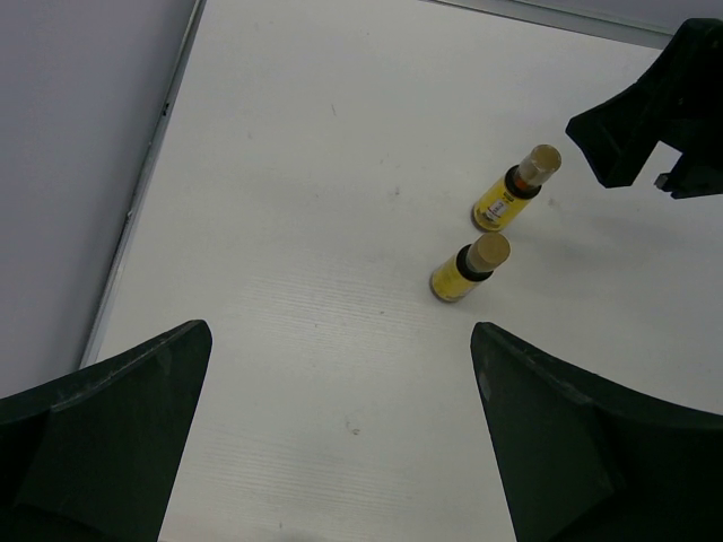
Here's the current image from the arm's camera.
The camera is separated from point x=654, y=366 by 49.5 centimetres.
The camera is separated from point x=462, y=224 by 52.1 centimetres.
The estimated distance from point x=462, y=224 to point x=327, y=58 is 27.6 centimetres.
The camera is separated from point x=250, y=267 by 49.6 centimetres.
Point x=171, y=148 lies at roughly 52.4 centimetres from the camera.
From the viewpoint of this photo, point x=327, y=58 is 56.4 centimetres away.
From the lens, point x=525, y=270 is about 51.2 centimetres away.
